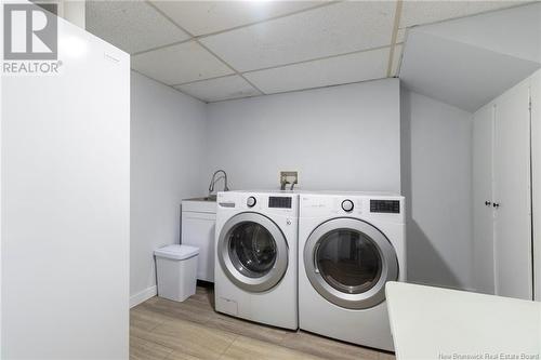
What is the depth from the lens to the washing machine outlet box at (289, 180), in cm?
269.9
